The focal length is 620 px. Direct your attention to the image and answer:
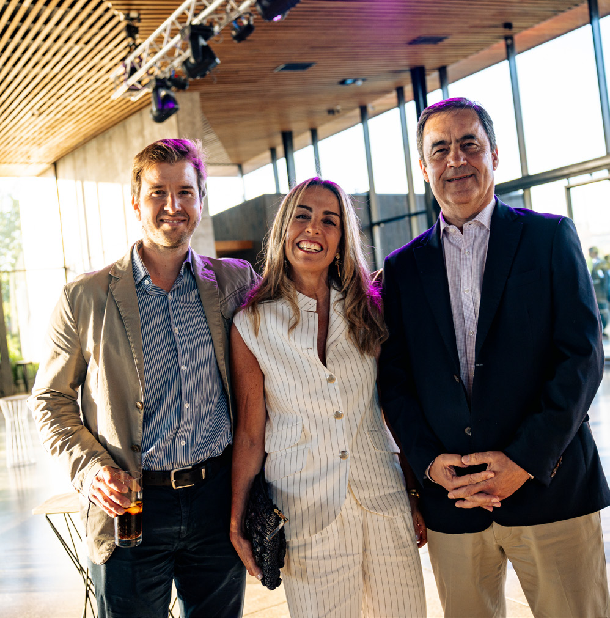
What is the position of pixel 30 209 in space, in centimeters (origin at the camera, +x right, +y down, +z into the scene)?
(-732, -264, 1655)

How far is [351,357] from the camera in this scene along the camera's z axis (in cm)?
205

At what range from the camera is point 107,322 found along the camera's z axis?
80.4 inches

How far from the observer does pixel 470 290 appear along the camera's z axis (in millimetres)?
1961

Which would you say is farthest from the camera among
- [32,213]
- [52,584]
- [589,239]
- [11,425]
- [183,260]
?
[32,213]

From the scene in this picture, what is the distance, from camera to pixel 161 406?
6.69ft

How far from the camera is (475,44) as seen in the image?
380 inches

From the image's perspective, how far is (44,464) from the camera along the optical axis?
765 cm

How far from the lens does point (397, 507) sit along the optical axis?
199 centimetres

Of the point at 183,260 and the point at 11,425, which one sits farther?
the point at 11,425

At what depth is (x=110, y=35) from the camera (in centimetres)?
766

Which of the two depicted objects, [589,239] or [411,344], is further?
[589,239]

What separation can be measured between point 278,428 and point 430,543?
65cm

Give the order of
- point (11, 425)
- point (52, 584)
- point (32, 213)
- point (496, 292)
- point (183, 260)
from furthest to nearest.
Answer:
point (32, 213)
point (11, 425)
point (52, 584)
point (183, 260)
point (496, 292)

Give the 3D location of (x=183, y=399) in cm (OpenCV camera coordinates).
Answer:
(-40, 30, 204)

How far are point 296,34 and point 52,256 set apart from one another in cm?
1063

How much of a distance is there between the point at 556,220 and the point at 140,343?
1371 mm

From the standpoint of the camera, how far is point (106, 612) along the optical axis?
1.98m

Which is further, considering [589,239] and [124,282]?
[589,239]

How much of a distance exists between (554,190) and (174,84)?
583cm

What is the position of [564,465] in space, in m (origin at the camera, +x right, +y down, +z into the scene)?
(0.77, 0.47, 1.85)

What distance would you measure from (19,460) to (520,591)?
650 centimetres

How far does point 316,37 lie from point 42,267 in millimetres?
11068
